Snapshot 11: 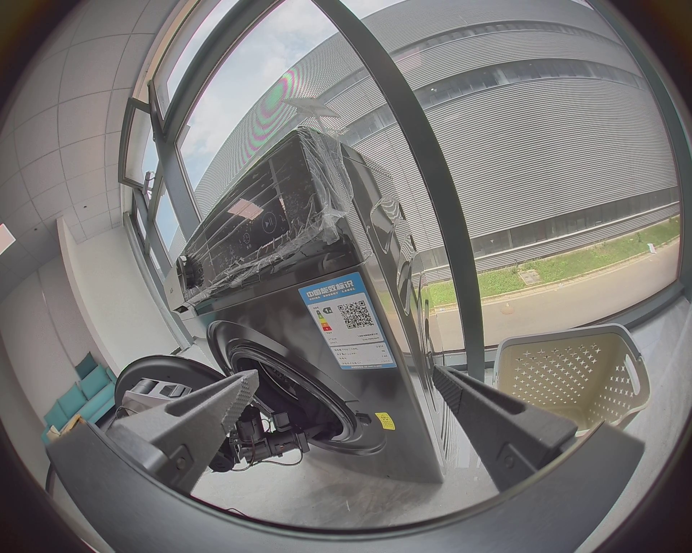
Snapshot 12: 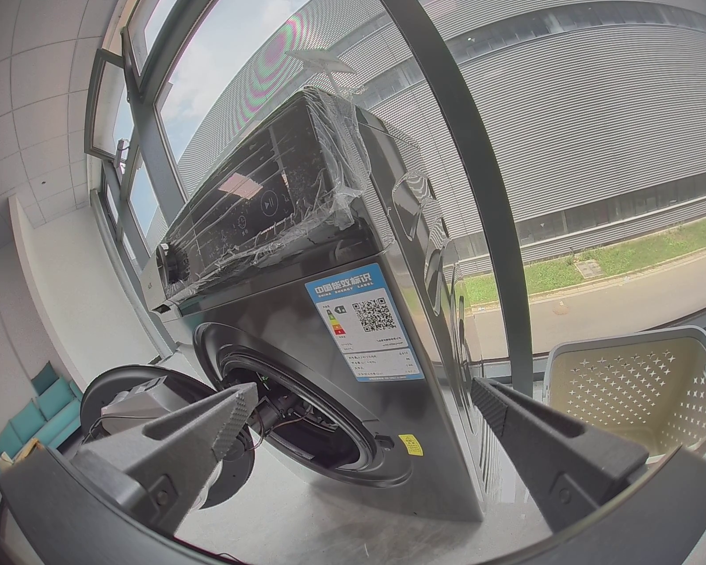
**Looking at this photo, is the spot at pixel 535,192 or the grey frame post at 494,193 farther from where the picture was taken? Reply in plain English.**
Looking at the spot at pixel 535,192 and the grey frame post at 494,193, the one further back is the spot at pixel 535,192.

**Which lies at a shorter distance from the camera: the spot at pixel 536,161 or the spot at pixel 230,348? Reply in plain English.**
Of the spot at pixel 230,348 and the spot at pixel 536,161, the one nearer the lens is the spot at pixel 230,348.

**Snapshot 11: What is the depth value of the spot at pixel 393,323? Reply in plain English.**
Along the camera's viewing axis, the spot at pixel 393,323 is 17.2 cm out.

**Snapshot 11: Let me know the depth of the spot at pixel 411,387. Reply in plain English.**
The spot at pixel 411,387 appears at a camera distance of 19.0 cm.

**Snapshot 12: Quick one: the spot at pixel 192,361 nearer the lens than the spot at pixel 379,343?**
no

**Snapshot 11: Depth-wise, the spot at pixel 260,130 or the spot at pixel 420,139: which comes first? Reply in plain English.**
Between the spot at pixel 420,139 and the spot at pixel 260,130, the nearer to the camera turns out to be the spot at pixel 420,139.

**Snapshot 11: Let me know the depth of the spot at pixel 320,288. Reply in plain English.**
By my estimate, the spot at pixel 320,288 is 17.1 cm from the camera.

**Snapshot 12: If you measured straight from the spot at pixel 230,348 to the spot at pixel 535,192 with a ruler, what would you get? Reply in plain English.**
The vector from the spot at pixel 230,348 to the spot at pixel 535,192 has a length of 78.6 cm.

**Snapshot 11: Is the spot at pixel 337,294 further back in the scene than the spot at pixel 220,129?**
no

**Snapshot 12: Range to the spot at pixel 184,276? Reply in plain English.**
Relative to the camera, the spot at pixel 184,276 sits at a depth of 26.6 cm.

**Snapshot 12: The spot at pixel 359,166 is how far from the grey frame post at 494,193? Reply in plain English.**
The spot at pixel 359,166 lies at a distance from the grey frame post at 494,193 of about 41.3 cm.

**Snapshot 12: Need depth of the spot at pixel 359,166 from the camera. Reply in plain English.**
The depth of the spot at pixel 359,166 is 14.1 cm.

